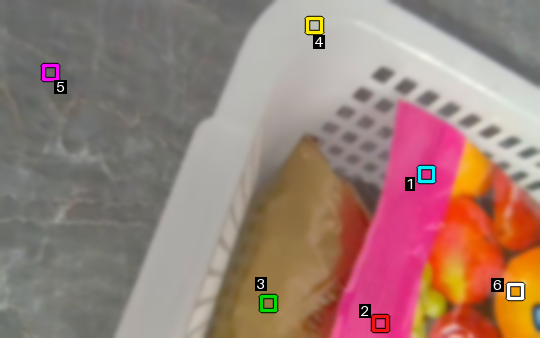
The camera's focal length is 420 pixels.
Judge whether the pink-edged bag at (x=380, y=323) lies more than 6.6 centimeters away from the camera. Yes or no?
Yes.
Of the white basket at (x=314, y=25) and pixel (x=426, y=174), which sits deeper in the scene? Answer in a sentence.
That would be pixel (x=426, y=174).
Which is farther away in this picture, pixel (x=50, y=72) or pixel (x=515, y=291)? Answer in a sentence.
My answer is pixel (x=50, y=72).
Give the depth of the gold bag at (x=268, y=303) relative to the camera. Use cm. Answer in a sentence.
It's roughly 17.7 centimeters from the lens.
